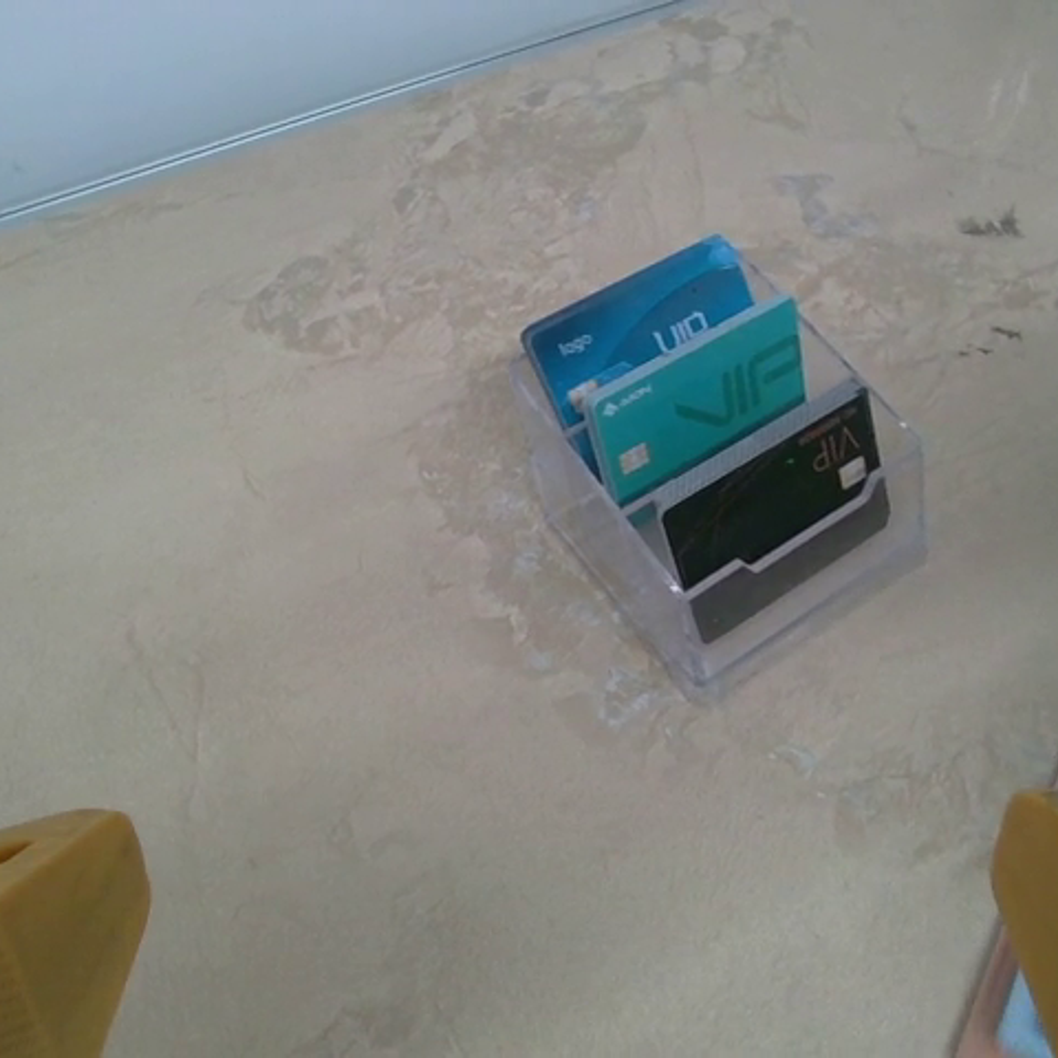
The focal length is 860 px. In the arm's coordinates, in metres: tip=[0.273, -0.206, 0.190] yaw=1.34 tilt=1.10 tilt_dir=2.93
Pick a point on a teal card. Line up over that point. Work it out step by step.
Teal card: at (657, 419)
Where the gripper would land: (586, 1031)
Gap right in the picture ≈ 0.027 m
Gap up in the picture ≈ 0.173 m
Picture right, in the arm's axes = (cos(yaw), sin(yaw)) = (cos(1.34), sin(1.34)) = (0.229, 0.973)
Picture up, in the arm's axes = (-sin(yaw), cos(yaw)) = (-0.973, 0.229)
Move = gap right · picture right + gap up · picture up = 0.027 · (0.229, 0.973) + 0.173 · (-0.973, 0.229) = (-0.162, 0.066) m
Target = tip + move = (0.273, -0.206) + (-0.162, 0.066) = (0.111, -0.140) m
Distance to move = √((-0.162)² + 0.066²) = 0.175 m
Lined up before moving (within 0.02 m)? 0.175 ≥ 0.02, so no
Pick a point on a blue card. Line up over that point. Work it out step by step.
Blue card: at (646, 314)
Where the gripper would land: (586, 1031)
Gap right in the picture ≈ 0.026 m
Gap up in the picture ≈ 0.209 m
Picture right, in the arm's axes = (cos(yaw), sin(yaw)) = (cos(1.34), sin(1.34)) = (0.229, 0.973)
Picture up, in the arm's axes = (-sin(yaw), cos(yaw)) = (-0.973, 0.229)
Move = gap right · picture right + gap up · picture up = 0.026 · (0.229, 0.973) + 0.209 · (-0.973, 0.229) = (-0.197, 0.073) m
Target = tip + move = (0.273, -0.206) + (-0.197, 0.073) = (0.076, -0.133) m
Distance to move = √((-0.197)² + 0.073²) = 0.210 m
Lined up before moving (within 0.02 m)? 0.210 ≥ 0.02, so no
